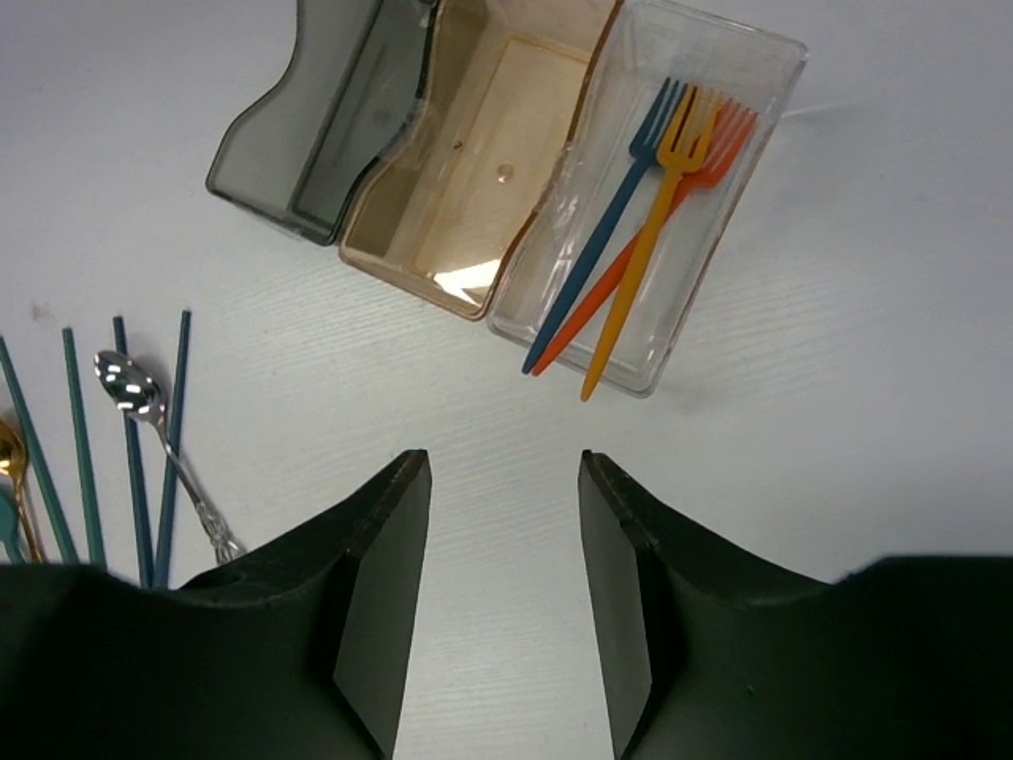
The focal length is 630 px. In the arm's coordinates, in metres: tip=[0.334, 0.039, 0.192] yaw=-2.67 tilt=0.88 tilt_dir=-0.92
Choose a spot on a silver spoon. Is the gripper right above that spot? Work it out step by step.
Silver spoon: pixel (135, 388)
Where the gripper would land: (584, 417)
Error right in the image ≈ -0.274 m
Error up in the image ≈ 0.016 m
Image right, in the arm's axes = (cos(yaw), sin(yaw)) = (cos(-2.67), sin(-2.67)) = (-0.891, -0.454)
Image up, in the arm's axes = (-sin(yaw), cos(yaw)) = (0.454, -0.891)
Move = error right * image right + error up * image up = -0.274 * (-0.891, -0.454) + 0.016 * (0.454, -0.891) = (0.251, 0.110) m
Goal = tip + move = (0.334, 0.039) + (0.251, 0.110) = (0.585, 0.149) m
Length of the move = sqrt(0.251^2 + 0.110^2) = 0.274 m
Lined up (within 0.02 m)? 0.274 >= 0.02, so no
